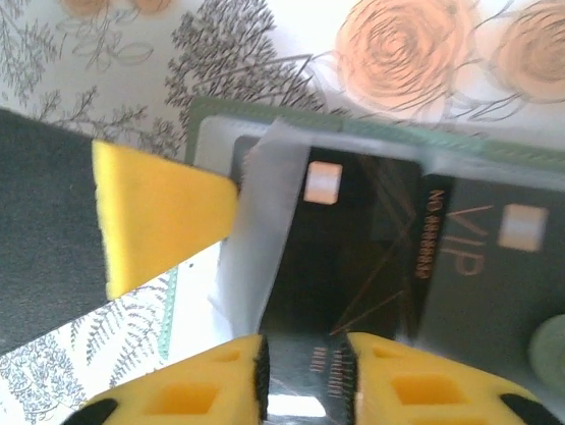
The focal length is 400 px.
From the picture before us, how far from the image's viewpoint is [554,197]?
98mm

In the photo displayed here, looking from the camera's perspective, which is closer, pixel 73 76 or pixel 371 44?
pixel 371 44

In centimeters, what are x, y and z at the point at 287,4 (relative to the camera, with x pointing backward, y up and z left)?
(-13.2, 7.0, -0.2)

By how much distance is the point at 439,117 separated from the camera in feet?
0.369

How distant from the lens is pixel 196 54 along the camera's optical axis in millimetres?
152

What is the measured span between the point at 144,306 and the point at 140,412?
0.121m

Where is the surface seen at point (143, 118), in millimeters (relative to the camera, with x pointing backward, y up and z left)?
(-168, 39, 58)

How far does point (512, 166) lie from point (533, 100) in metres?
0.018

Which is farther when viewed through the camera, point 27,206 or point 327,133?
point 327,133

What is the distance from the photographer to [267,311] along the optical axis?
0.130 meters

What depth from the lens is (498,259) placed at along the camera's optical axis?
0.340ft

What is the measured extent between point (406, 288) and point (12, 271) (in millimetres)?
96

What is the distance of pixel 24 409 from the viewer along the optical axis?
228 mm

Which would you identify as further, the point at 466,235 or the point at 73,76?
the point at 73,76

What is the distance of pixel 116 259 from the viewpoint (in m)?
0.088

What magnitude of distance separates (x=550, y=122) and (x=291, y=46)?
0.268 ft

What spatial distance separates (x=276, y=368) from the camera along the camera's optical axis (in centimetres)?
13.2

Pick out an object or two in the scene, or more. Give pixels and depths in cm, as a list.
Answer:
- black credit card (349, 262): 11.8 cm
